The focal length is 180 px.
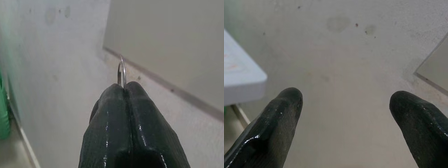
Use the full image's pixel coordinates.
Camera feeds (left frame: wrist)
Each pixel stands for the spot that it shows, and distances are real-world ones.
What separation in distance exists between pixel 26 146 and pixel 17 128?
18.7 centimetres

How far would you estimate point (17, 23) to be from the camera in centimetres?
76.6

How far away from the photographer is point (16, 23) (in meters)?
0.775

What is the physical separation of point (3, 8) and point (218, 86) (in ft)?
3.502

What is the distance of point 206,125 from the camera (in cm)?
19.5

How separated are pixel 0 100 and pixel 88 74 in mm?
792

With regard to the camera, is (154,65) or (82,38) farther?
(82,38)

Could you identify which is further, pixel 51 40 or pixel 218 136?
pixel 51 40

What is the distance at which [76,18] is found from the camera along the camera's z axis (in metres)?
0.357

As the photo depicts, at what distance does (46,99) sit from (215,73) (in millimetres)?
557

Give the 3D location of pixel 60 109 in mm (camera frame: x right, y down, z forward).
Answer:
(-153, 75, 532)

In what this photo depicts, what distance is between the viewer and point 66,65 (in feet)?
1.440

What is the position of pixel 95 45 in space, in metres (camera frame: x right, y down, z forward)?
(-0.029, -0.069, 0.324)

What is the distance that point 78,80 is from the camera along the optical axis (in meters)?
0.403

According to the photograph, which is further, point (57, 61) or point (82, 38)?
point (57, 61)

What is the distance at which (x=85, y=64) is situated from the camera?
0.368 metres

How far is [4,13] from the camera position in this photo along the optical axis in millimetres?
920
